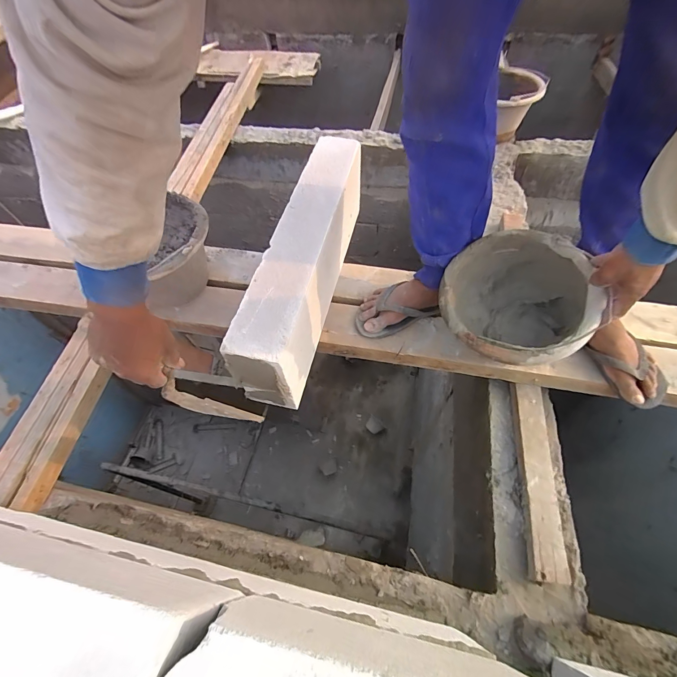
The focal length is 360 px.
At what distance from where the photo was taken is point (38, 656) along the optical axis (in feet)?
0.81

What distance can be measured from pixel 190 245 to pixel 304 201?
243 mm

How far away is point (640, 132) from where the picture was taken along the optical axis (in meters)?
0.47

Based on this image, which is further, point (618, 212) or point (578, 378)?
point (578, 378)

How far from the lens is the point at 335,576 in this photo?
0.62 metres

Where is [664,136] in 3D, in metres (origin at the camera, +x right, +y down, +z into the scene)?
(0.410, -0.253, 0.447)

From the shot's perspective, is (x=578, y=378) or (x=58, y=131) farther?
(x=578, y=378)

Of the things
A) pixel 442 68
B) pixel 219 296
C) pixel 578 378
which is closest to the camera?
pixel 442 68

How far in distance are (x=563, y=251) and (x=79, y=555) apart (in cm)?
83.6

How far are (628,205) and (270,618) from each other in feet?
2.44

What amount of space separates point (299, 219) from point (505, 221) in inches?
25.82

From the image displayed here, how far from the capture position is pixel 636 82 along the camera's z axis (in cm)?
45.4

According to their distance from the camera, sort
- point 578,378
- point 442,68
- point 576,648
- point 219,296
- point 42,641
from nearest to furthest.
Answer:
point 42,641, point 442,68, point 576,648, point 578,378, point 219,296

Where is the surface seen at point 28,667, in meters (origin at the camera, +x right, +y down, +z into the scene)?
(-0.213, 0.226, 0.244)

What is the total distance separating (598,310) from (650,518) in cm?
173.8

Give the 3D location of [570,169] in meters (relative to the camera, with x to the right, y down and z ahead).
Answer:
(0.808, -0.589, 1.238)

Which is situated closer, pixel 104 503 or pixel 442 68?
pixel 442 68

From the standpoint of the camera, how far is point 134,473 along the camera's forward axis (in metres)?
2.27

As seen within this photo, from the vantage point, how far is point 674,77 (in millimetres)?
413

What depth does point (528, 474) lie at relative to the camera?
2.192ft

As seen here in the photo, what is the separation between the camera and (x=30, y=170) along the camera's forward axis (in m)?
1.68

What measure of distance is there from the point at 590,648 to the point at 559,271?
0.61 meters

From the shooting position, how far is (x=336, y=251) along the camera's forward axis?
783 mm
